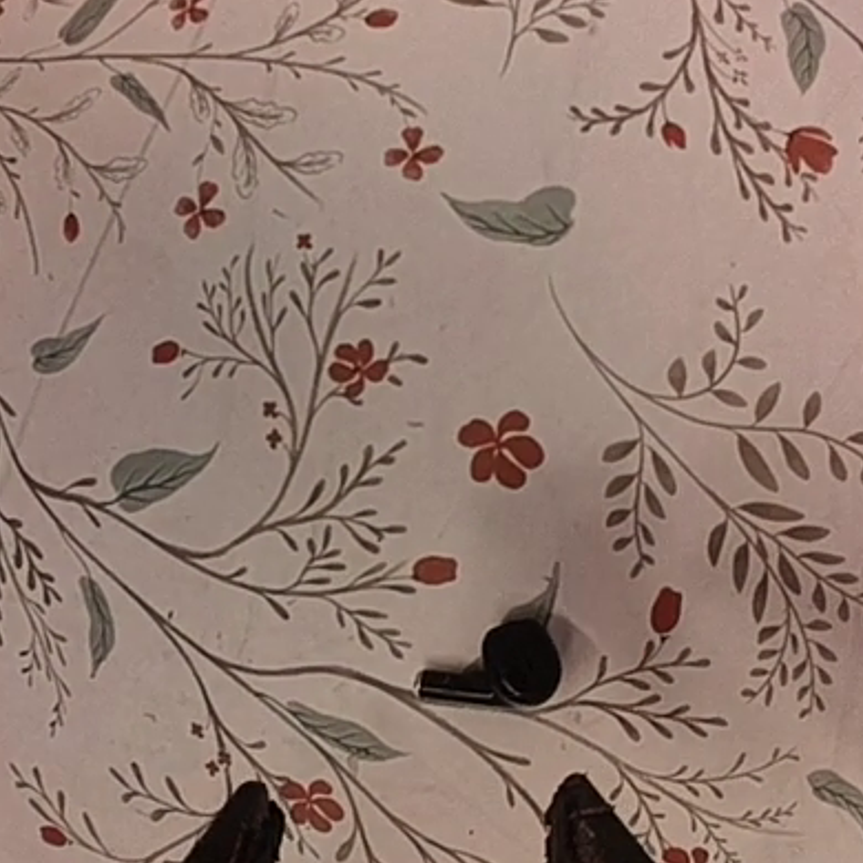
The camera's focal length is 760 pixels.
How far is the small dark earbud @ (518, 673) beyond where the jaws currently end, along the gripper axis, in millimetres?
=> 45 millimetres.
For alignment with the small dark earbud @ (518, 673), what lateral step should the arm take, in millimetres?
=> Right: 22 millimetres.
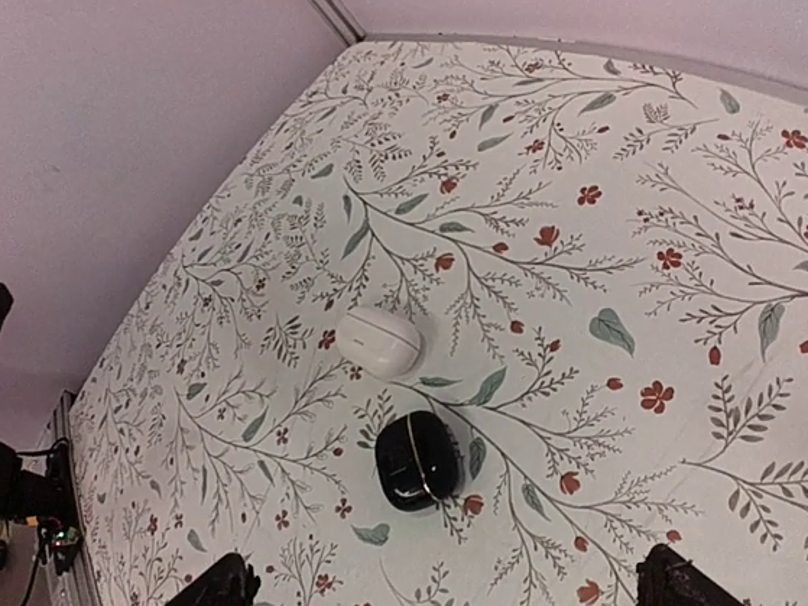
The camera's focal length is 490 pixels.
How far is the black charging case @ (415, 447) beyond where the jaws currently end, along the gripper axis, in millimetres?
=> 141 millimetres.
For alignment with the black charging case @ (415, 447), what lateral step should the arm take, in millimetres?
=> Left: 13 millimetres.
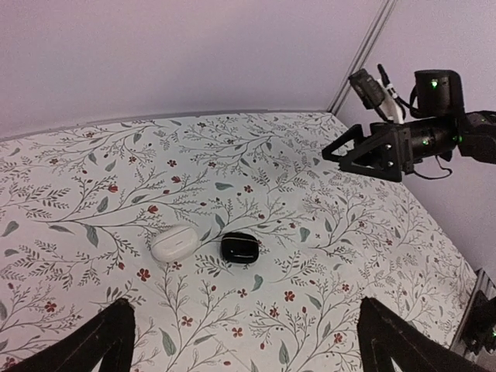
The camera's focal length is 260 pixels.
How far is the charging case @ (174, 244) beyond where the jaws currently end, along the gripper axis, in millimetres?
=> 193 millimetres.
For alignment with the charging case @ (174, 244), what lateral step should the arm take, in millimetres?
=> Left: 91 millimetres.
